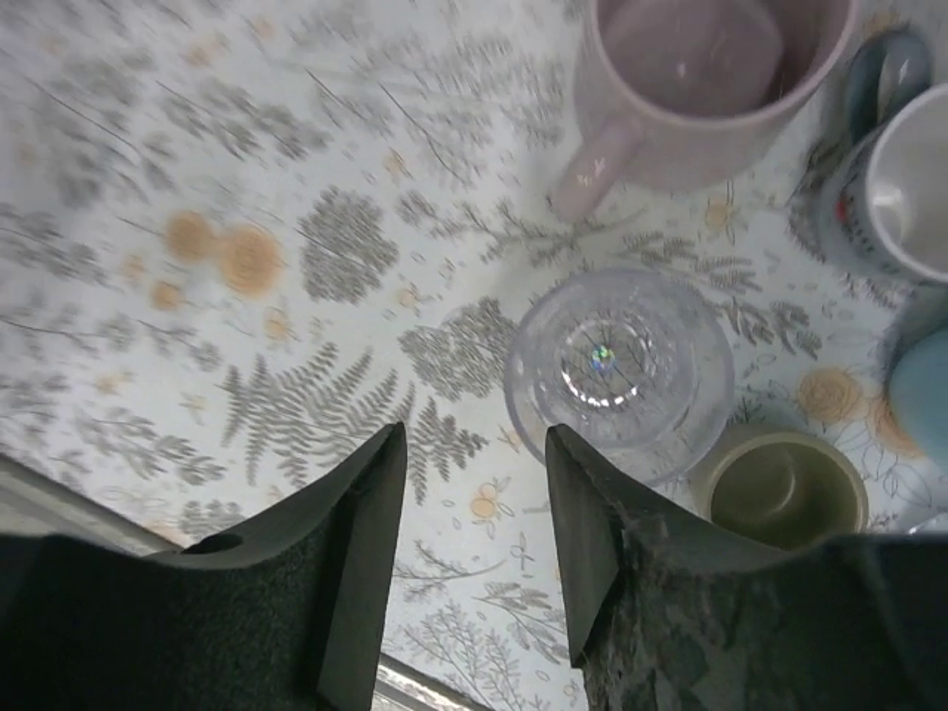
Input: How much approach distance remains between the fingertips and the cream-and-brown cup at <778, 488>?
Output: 5.4 cm
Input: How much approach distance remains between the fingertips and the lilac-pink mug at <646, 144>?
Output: 12.8 cm
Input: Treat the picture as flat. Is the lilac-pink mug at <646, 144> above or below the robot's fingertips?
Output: above
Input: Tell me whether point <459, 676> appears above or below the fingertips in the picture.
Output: below
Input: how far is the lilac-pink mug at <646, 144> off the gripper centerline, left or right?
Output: right by 6.5 cm
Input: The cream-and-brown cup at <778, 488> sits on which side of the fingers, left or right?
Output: right
